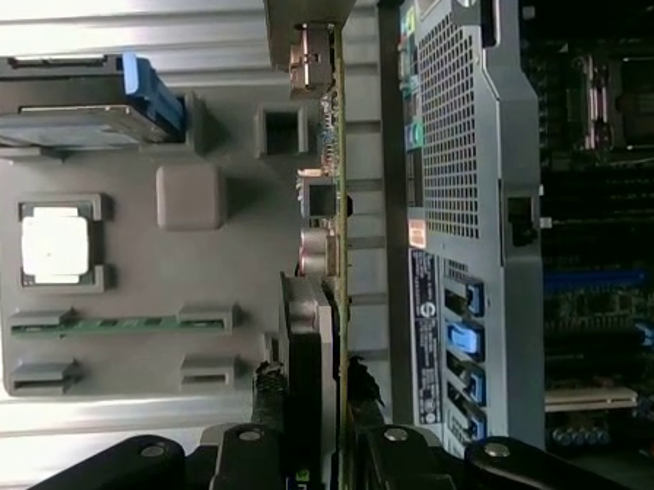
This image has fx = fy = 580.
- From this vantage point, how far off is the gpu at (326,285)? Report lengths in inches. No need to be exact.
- roughly 6in
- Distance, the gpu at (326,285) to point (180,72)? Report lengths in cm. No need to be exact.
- roughly 28cm
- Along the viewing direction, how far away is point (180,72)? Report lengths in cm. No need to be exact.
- roughly 38cm
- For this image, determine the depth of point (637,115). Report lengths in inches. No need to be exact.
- roughly 15in
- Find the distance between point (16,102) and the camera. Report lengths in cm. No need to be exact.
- roughly 23cm
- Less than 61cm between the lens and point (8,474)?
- yes
